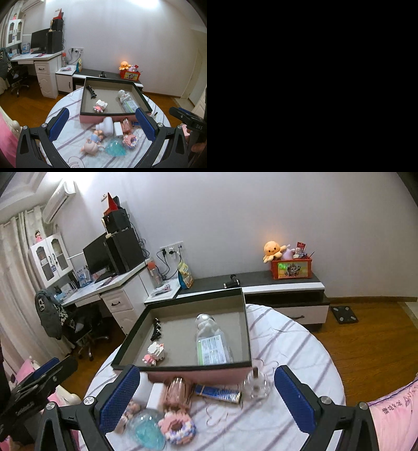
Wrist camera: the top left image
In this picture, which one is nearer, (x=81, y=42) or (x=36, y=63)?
(x=36, y=63)

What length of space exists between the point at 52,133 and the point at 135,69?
1.549 metres

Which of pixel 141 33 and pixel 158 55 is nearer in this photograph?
pixel 141 33

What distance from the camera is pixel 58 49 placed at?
1.131 metres

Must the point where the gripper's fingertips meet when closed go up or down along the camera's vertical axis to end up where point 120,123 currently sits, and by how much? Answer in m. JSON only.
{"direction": "down", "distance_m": 0.092}

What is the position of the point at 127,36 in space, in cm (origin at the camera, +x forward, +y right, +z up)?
(116.0, 46.1, 85.2)

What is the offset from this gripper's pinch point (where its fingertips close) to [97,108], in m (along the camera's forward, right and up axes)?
(0.163, -0.016, -0.053)

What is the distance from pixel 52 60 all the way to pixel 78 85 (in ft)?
1.939

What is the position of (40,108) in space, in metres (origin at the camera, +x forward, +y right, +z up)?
(0.963, -0.981, -0.373)

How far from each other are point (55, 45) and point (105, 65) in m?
0.965

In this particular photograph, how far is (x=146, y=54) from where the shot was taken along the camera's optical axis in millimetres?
1299

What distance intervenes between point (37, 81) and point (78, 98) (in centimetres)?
189.1

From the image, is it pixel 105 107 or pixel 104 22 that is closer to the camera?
pixel 105 107

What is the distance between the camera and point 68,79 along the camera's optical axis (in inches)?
46.29

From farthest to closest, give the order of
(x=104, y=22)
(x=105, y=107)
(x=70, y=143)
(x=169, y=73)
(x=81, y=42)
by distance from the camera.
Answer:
(x=169, y=73), (x=81, y=42), (x=104, y=22), (x=105, y=107), (x=70, y=143)

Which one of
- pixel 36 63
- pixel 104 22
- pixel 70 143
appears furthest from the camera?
pixel 104 22

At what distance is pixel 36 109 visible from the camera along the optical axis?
3.016ft

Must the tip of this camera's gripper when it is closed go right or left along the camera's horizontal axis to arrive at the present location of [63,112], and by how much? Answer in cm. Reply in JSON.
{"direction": "left", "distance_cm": 4.8}

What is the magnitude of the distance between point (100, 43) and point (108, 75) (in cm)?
58.3

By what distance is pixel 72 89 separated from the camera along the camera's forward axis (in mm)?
1285

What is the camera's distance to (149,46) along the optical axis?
1213mm

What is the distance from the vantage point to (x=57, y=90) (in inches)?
50.83

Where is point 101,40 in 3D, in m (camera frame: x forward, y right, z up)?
(1.217, -0.002, 0.770)

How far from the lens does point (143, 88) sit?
5.595 feet

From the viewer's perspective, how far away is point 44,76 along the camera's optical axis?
972 millimetres

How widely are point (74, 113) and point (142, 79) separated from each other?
1.673 meters

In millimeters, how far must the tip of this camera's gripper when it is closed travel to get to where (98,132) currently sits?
132
